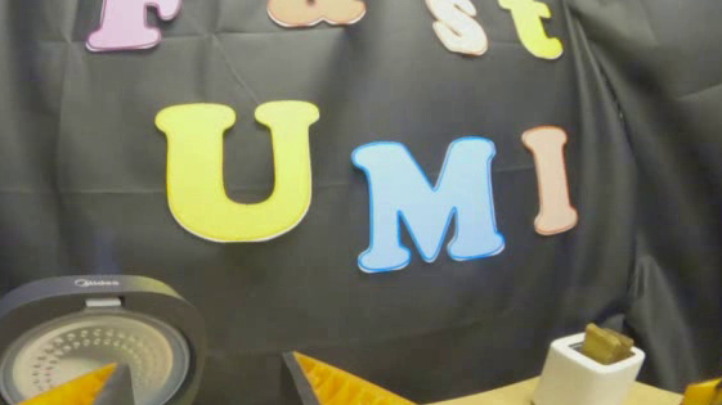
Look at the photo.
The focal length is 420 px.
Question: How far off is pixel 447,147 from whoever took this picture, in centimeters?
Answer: 97.3 cm.

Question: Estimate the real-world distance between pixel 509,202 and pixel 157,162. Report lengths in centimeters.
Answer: 83.7 cm.

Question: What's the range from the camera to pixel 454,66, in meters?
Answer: 1.029 m.

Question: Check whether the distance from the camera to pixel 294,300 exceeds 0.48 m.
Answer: Yep.

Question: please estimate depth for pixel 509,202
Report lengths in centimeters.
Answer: 100.2 cm.

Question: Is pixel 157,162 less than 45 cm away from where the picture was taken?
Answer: Nope.

